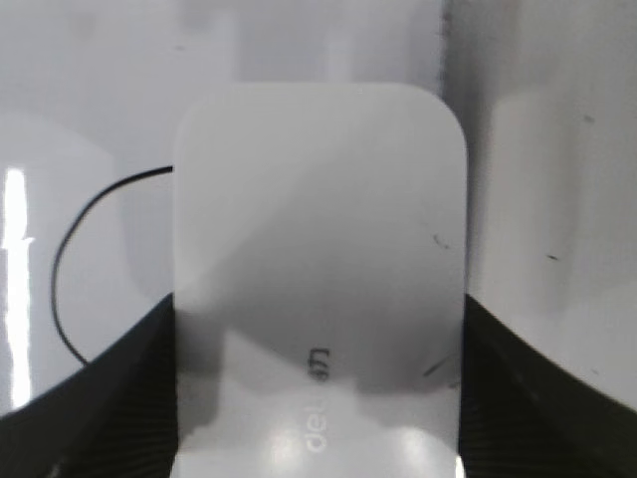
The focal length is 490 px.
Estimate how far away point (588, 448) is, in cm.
6.1
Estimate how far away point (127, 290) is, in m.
0.180
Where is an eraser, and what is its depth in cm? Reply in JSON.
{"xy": [318, 250], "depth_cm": 10.1}
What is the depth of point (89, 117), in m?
0.170
